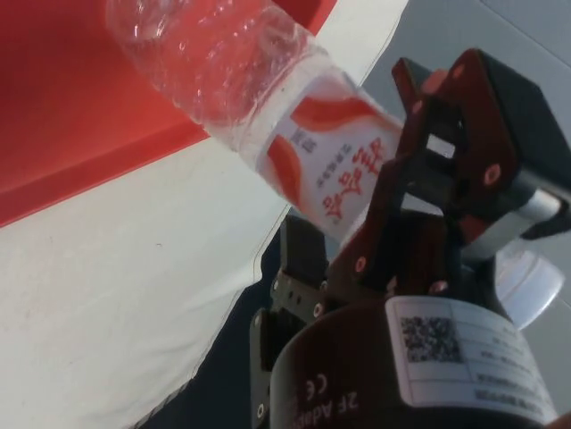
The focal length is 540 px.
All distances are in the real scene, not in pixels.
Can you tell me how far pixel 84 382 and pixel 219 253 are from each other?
211 mm

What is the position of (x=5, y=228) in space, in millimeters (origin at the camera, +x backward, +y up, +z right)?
(-317, -2, -163)

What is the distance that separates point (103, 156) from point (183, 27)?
0.431 ft

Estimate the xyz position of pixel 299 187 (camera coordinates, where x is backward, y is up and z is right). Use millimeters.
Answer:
(-221, 15, 5)

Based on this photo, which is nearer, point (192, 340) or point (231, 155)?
point (231, 155)

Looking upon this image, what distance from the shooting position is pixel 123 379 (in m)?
0.739

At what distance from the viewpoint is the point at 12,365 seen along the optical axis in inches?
17.76

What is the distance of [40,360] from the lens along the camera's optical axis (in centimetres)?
48.9

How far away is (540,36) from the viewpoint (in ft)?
3.636

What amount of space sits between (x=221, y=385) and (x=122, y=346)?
516 mm

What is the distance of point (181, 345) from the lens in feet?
2.808

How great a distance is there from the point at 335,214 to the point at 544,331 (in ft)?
4.100

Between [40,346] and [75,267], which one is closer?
[75,267]

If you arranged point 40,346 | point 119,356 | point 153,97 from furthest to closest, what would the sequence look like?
point 119,356
point 40,346
point 153,97

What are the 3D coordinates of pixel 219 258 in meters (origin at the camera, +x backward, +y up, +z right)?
(-0.689, -0.044, -0.086)

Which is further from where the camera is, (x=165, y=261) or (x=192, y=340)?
(x=192, y=340)

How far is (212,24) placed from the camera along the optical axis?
0.725 feet

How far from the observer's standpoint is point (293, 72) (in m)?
0.213

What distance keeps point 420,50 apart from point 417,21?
63 millimetres

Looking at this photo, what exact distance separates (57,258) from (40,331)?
0.312 ft

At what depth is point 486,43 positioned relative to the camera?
1.161 meters

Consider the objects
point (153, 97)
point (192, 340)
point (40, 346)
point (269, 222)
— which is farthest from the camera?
point (192, 340)

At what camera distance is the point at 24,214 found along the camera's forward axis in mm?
291
